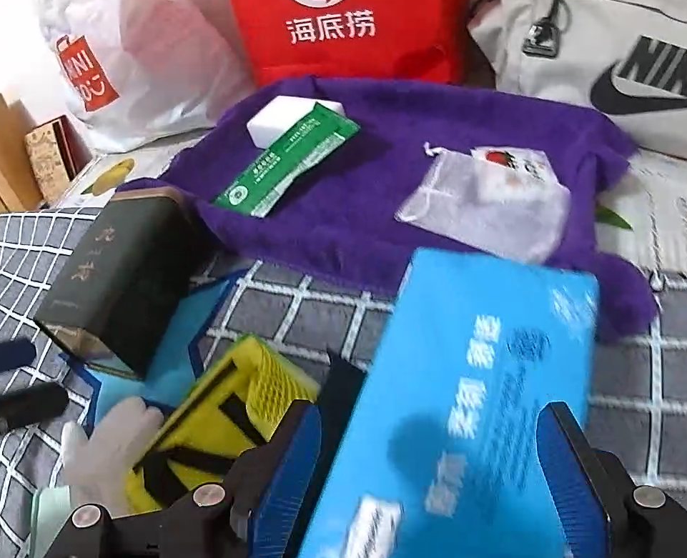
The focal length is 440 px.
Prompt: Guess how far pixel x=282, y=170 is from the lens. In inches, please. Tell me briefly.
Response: Along the camera's viewing axis, pixel x=282, y=170 is 13.5 in out.

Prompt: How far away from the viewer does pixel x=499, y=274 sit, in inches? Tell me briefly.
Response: Seen from the camera, pixel x=499, y=274 lies at a depth of 7.1 in.

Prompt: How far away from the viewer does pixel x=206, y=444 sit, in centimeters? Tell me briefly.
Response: Pixel x=206, y=444 is at a depth of 18.4 cm.

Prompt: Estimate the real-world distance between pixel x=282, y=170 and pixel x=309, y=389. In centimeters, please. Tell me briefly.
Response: Measured in 3D, the distance from pixel x=282, y=170 to pixel x=309, y=389 is 19.8 cm.

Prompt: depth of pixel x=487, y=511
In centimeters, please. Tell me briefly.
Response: The distance between the lens and pixel x=487, y=511 is 12.0 cm.

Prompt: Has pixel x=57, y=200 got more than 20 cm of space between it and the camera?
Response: Yes

